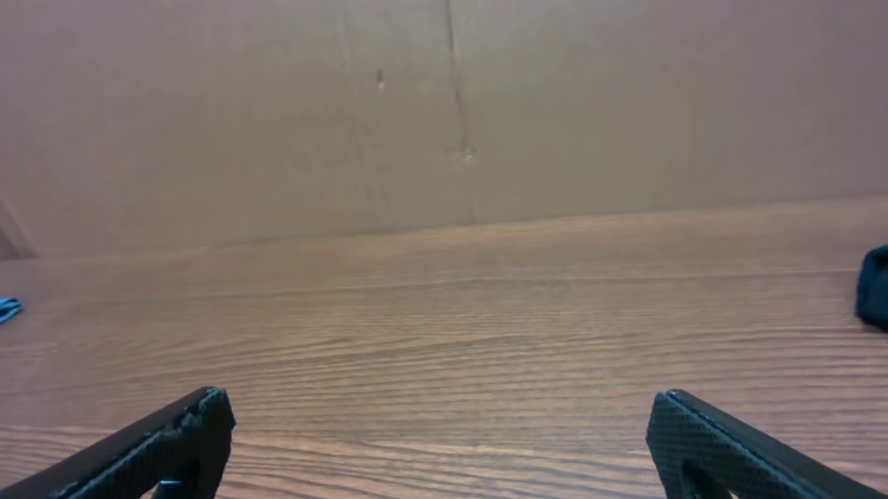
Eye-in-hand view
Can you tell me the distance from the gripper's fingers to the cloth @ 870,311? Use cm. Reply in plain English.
Distance from the claw tips to the cloth @ 870,311 is estimated at 40.5 centimeters.

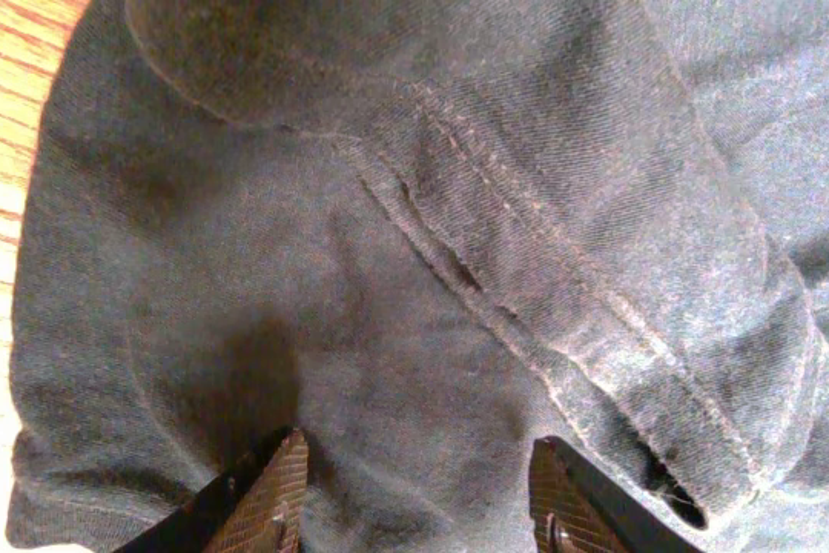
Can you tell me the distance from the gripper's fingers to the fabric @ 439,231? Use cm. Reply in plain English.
Distance from the claw tips to the fabric @ 439,231 is estimated at 4.5 centimeters.

